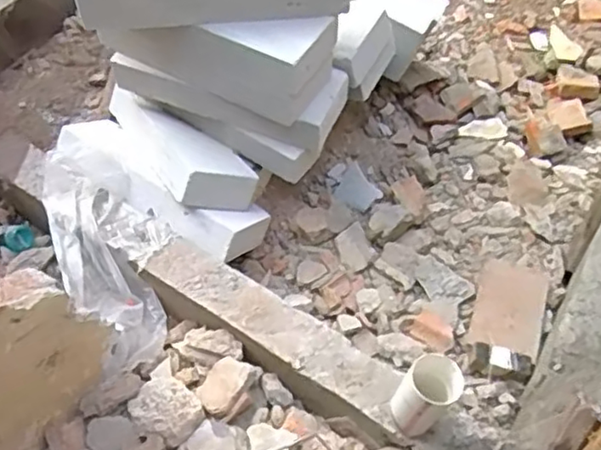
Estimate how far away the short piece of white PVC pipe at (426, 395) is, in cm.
127.1
